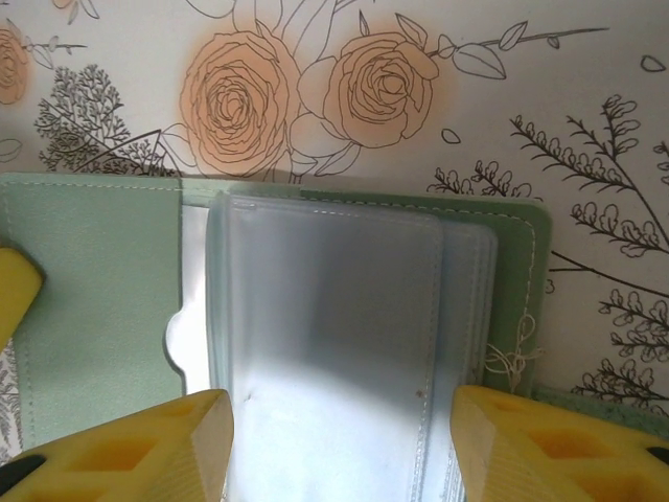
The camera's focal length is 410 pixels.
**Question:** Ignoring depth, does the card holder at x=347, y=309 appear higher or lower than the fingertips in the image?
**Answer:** higher

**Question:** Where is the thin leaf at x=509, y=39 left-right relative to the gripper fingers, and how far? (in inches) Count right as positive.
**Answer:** +1.3

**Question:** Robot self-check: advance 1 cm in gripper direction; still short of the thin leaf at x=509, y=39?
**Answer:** yes

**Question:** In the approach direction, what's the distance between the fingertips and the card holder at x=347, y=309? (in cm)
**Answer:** 1.5

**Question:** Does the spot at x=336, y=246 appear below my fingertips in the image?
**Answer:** no

